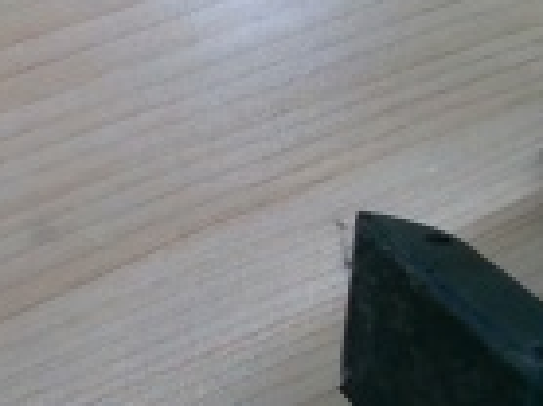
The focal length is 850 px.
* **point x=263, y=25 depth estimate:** 22.7 centimeters
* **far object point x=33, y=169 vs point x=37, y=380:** Point x=33, y=169
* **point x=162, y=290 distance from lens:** 17.1 centimeters
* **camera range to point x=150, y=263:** 17.5 centimeters
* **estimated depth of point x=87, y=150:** 19.3 centimeters
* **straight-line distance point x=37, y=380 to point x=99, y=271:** 2.8 centimeters
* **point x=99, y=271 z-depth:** 17.2 centimeters
